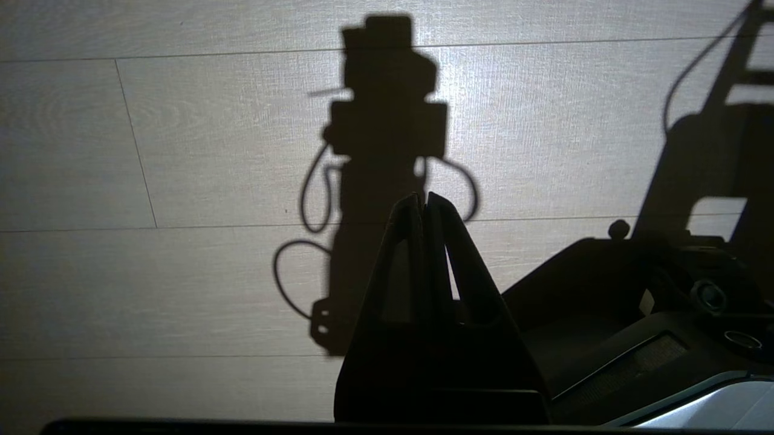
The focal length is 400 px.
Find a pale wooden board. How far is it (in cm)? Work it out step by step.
Location: (71, 173)
Edge pixels: (72, 62), (76, 228)
Apparent size = sqrt((76 - 72)**2 + (228 - 62)**2) = 166 px
Actual size ~ 20.0 cm
Distance = focal length * actual size / apparent size = 400 * 20.0 / 166 = 48.2 cm
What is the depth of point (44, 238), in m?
0.501
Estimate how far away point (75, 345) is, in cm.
56.0
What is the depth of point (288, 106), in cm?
43.6
